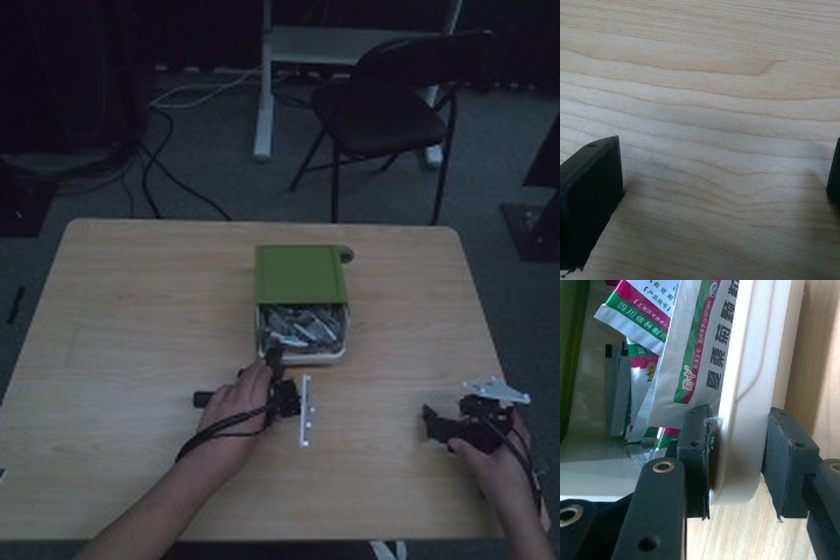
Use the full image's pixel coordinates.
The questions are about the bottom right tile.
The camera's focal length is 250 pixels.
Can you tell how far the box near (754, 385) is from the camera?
The depth is 9.5 centimetres.
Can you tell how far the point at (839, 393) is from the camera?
The depth is 11.7 centimetres.
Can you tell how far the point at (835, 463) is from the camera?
The depth is 7.1 centimetres.
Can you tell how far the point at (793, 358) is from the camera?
The depth is 14.8 centimetres.
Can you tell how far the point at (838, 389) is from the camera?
The depth is 11.8 centimetres.
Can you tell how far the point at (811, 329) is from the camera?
The depth is 13.8 centimetres.
